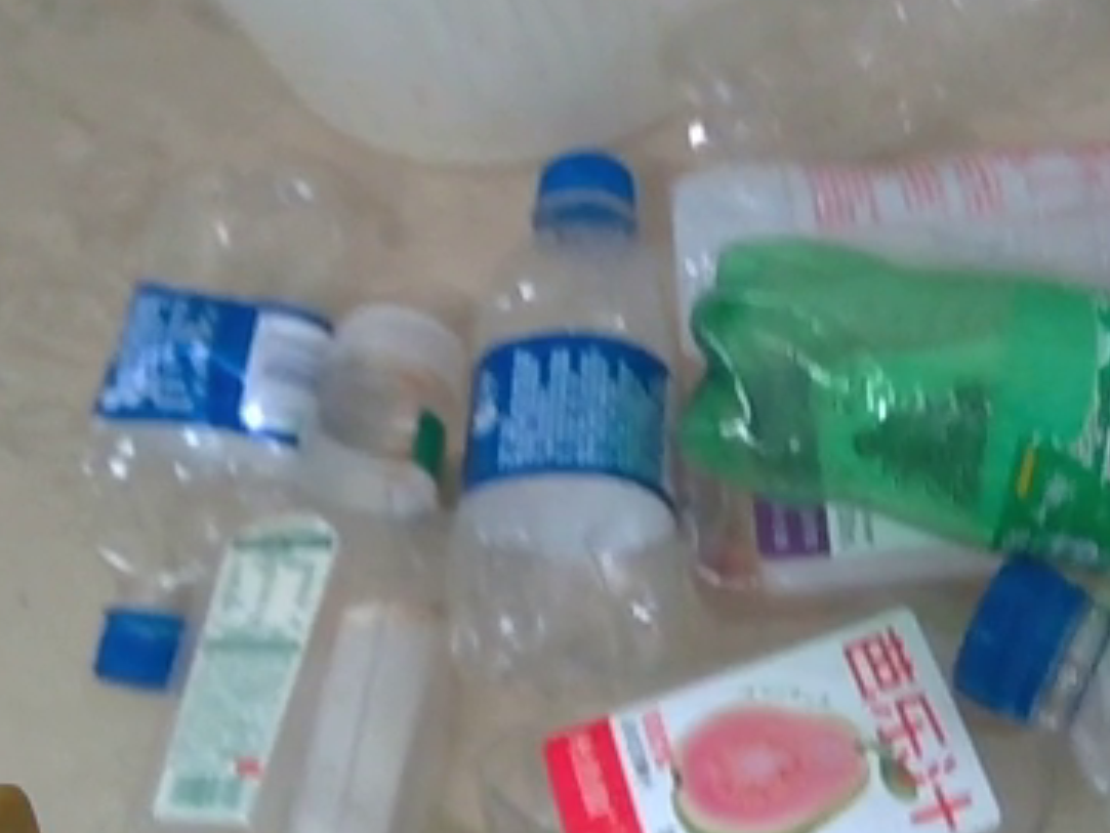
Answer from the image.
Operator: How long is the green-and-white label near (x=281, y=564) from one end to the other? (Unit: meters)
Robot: 0.076 m.
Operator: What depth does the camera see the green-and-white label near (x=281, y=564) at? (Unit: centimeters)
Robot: 29.9 cm.
